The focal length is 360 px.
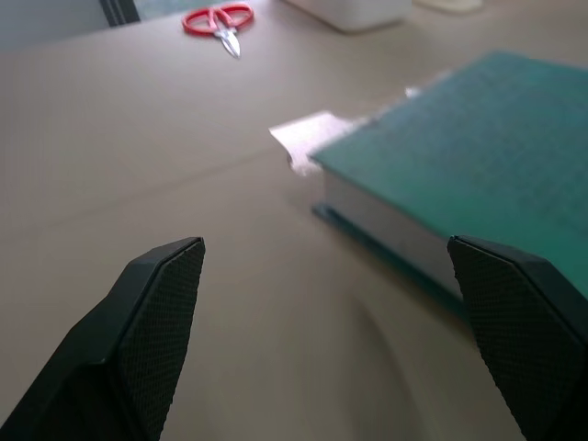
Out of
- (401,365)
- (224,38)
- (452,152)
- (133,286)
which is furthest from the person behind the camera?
(224,38)

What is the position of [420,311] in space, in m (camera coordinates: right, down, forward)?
(0.048, 0.034, 0.137)

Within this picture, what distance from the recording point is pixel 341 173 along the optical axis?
161 millimetres

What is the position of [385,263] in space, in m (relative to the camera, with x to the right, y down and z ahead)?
(0.040, 0.018, 0.156)

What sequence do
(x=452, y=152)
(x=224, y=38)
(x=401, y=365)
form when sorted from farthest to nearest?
(x=224, y=38)
(x=452, y=152)
(x=401, y=365)

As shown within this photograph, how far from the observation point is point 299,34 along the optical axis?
38.6 centimetres

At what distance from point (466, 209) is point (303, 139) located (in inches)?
5.11

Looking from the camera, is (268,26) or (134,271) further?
(268,26)

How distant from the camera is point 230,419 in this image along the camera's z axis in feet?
0.35

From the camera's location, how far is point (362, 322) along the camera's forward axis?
0.14 m

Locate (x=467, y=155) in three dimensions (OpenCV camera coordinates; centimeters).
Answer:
(7.7, -2.9, 15.9)

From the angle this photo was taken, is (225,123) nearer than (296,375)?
No

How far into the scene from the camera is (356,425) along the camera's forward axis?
0.366ft

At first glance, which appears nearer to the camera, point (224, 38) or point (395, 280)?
point (395, 280)

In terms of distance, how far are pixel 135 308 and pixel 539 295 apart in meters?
0.07

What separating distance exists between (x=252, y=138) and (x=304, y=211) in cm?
8.7

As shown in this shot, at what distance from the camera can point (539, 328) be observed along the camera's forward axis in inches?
2.55

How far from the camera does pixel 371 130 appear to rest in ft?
0.59

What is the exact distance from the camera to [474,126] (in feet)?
0.57

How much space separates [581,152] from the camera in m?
0.15

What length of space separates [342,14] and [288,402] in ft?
1.20

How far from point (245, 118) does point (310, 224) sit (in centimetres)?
12.7

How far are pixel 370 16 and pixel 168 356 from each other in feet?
1.22
